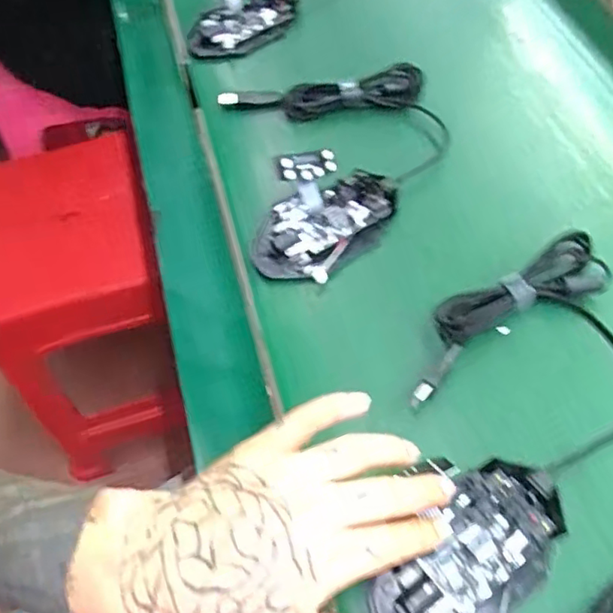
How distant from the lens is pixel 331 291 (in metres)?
0.412

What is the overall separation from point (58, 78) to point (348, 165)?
793mm

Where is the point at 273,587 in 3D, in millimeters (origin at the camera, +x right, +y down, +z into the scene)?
(-14, 114, 239)

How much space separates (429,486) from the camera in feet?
0.992

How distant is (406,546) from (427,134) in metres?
0.332

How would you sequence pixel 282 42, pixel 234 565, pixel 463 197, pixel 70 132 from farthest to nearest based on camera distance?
pixel 70 132, pixel 282 42, pixel 463 197, pixel 234 565

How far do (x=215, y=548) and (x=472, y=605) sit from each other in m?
0.144

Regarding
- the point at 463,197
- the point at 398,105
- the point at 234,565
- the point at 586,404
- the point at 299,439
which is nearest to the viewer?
the point at 234,565

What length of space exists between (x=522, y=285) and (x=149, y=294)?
531 mm

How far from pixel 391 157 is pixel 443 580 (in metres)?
0.304

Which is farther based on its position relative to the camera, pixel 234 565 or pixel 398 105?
pixel 398 105

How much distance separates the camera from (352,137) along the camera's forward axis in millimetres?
486

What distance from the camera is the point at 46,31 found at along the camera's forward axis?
888mm

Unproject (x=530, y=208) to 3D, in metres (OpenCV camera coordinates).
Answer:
(0.166, -0.073, 0.434)

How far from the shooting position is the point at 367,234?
1.407 ft

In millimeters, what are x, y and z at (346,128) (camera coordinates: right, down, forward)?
(34, -151, 499)

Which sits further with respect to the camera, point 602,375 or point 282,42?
point 282,42

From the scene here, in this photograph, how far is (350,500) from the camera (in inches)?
10.52

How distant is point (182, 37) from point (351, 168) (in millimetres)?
252

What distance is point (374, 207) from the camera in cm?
43.2

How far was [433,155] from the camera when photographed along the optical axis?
1.541 feet

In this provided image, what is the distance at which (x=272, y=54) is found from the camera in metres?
0.585

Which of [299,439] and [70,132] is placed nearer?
[299,439]
